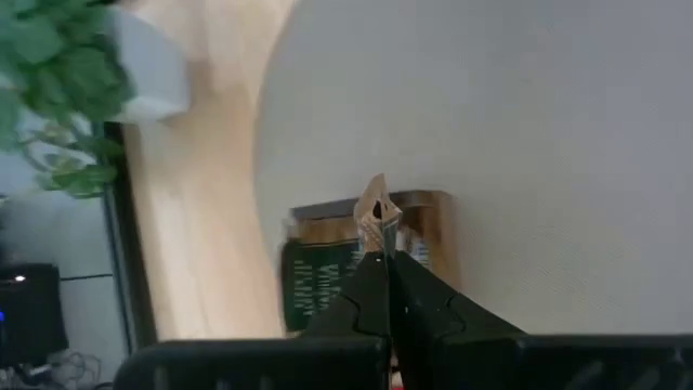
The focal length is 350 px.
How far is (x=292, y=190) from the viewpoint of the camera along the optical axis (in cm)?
24.8

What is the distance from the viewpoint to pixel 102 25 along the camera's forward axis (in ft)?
0.68

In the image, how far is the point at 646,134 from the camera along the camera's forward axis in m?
0.17

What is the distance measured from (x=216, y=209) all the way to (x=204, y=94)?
0.312 ft

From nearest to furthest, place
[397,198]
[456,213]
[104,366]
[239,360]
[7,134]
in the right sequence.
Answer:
[239,360]
[397,198]
[456,213]
[7,134]
[104,366]

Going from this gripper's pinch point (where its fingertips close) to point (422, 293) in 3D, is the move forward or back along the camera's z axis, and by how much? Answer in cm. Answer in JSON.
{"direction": "back", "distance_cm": 3.5}

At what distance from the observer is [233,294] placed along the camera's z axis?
0.885ft

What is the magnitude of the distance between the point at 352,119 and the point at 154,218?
0.672 feet

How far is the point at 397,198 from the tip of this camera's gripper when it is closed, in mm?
55

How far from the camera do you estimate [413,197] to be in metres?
0.16

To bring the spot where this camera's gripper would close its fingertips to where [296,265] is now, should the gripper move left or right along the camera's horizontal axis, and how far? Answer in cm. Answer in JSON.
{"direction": "left", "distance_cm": 3.3}

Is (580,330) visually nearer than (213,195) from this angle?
Yes

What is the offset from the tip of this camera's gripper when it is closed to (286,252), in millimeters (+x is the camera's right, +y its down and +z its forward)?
(-37, 4, 41)

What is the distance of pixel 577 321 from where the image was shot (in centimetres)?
17.5

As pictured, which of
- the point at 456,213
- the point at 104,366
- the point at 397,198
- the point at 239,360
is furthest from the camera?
the point at 104,366

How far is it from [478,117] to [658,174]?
0.287 feet

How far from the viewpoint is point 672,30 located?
161 mm

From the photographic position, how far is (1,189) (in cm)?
207.2

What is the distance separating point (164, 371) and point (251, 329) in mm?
247

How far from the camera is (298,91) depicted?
24.8 cm

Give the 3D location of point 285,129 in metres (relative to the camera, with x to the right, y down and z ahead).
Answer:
(-0.046, -0.049, 0.252)

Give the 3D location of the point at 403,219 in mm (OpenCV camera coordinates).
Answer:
(24, 9, 157)

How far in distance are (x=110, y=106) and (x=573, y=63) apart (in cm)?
27.1

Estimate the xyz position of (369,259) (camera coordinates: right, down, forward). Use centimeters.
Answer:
(0.6, 1.7, 9.7)

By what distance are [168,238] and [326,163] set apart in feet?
0.54

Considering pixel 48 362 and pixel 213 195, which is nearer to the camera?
pixel 213 195

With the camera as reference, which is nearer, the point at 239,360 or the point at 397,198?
the point at 239,360
